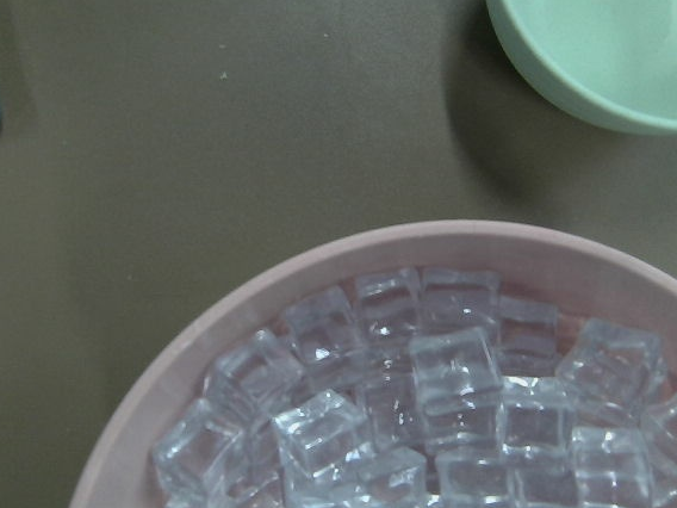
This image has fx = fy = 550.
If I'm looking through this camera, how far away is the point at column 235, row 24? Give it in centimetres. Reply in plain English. Relative to the camera, the point at column 235, row 24 sits at a depth of 23.9 centimetres.
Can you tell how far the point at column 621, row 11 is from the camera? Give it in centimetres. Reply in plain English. The depth of the point at column 621, row 11 is 23.6 centimetres.
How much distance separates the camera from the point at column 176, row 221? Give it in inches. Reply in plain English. Along the camera's viewing axis, the point at column 176, row 221 is 9.2 inches out.
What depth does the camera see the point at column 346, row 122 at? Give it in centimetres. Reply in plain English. From the viewpoint of this photo, the point at column 346, row 122 is 23.6 centimetres away.
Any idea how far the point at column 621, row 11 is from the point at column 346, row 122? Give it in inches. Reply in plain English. The actual distance between the point at column 621, row 11 and the point at column 346, row 122 is close to 5.0 inches.
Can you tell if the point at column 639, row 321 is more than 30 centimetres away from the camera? nope
